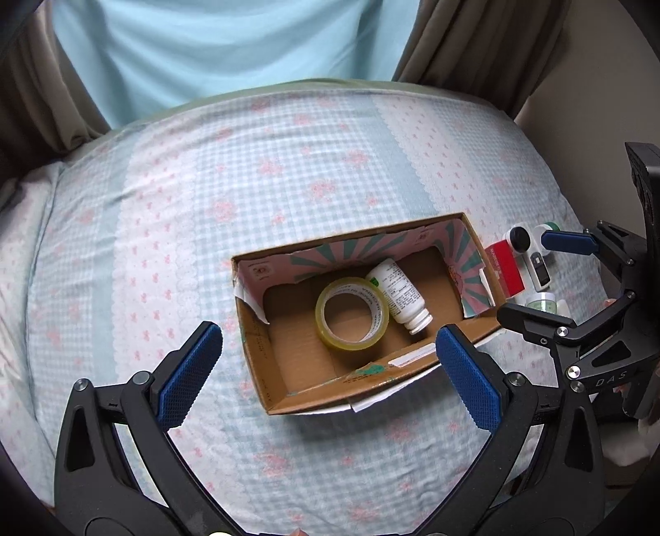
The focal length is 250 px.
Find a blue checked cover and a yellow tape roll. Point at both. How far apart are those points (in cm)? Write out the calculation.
Blue checked cover: at (147, 218), depth: about 38.1 cm
Yellow tape roll: at (358, 287), depth: about 34.0 cm
Difference across the image: about 39.2 cm
Depth difference = 38.1 - 34.0 = 4.1 cm
Straight-line distance = sqrt(difference across the image^2 + depth difference^2) = sqrt(39.2^2 + 4.1^2) = 39.4 cm
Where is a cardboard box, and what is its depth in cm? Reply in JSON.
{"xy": [296, 373], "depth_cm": 30.8}
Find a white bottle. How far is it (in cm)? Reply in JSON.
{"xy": [406, 304], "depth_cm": 32.0}
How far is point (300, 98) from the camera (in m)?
0.55
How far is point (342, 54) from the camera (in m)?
0.73
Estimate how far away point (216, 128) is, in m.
0.48
